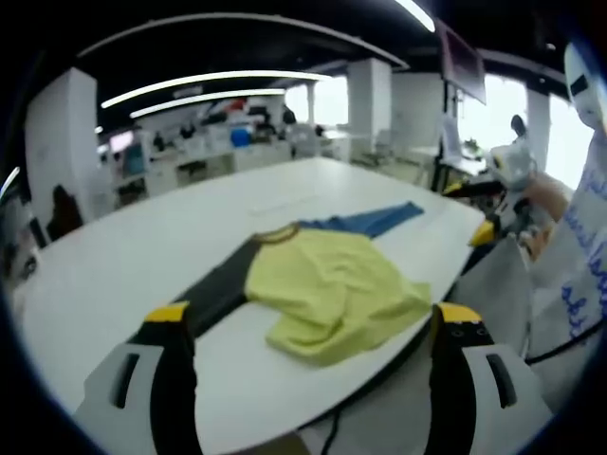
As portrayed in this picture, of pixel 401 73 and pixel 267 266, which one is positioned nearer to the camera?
pixel 267 266

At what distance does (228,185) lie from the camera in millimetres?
952

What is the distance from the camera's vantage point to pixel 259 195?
81.0 cm

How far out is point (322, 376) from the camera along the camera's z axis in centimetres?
21.7

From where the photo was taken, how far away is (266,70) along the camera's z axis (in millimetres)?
4132

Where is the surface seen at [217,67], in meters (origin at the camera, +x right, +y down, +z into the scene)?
(-2.204, -3.636, 3.342)

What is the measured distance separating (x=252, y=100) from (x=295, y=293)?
619.6cm

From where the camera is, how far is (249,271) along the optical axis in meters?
0.408

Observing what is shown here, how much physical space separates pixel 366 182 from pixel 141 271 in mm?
957

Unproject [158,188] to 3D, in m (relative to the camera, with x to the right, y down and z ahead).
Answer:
(-1.767, -0.389, 1.834)

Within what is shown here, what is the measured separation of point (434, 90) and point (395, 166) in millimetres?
2236

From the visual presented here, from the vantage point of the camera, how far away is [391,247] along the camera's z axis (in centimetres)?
47.9

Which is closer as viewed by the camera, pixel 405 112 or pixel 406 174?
pixel 406 174

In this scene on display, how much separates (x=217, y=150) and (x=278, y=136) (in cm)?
94.2

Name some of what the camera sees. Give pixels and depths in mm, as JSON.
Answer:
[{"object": "table", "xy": [142, 246], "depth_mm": 476}]

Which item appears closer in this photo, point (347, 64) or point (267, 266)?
point (267, 266)

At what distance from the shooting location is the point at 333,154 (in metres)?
2.827

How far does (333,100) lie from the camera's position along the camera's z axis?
15.183 ft
